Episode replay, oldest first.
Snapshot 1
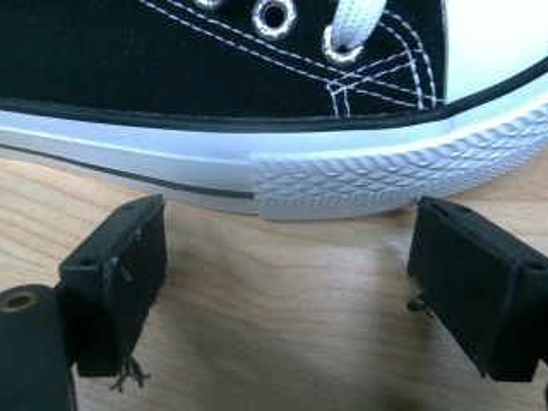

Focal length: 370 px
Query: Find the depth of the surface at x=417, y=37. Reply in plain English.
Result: Maybe 93 millimetres.
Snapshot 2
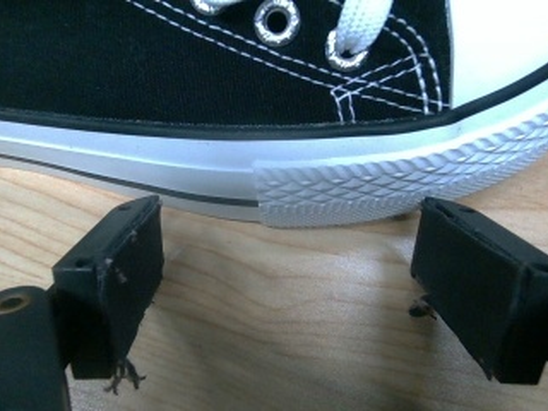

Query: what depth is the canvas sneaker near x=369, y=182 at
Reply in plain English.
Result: That's 90 millimetres.
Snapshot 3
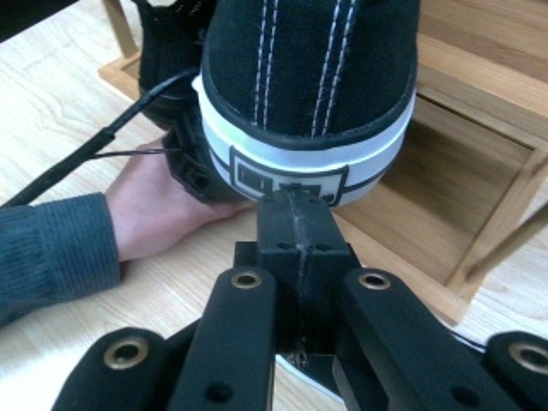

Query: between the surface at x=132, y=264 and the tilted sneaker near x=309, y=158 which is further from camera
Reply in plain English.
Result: The surface at x=132, y=264 is the more distant one.
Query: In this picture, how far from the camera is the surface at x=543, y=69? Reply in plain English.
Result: 170 millimetres, roughly.
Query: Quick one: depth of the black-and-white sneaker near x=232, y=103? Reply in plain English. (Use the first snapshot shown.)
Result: 89 millimetres.
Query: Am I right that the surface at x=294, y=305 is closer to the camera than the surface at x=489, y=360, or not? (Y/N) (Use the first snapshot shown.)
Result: N
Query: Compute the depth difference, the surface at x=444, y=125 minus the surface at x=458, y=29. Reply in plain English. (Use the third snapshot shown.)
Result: The surface at x=444, y=125 is 212 millimetres farther back.
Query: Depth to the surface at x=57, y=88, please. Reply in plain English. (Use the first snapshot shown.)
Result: It's roughly 88 millimetres from the lens.
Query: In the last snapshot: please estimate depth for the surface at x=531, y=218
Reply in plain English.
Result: It's about 236 millimetres away.
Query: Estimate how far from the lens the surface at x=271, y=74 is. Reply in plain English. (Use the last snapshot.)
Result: Depth: 127 millimetres.
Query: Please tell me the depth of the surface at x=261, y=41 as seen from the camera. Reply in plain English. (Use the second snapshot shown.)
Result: That's 85 millimetres.
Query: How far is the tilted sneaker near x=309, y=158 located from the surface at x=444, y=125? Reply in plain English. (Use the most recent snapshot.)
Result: Somewhere around 314 millimetres.
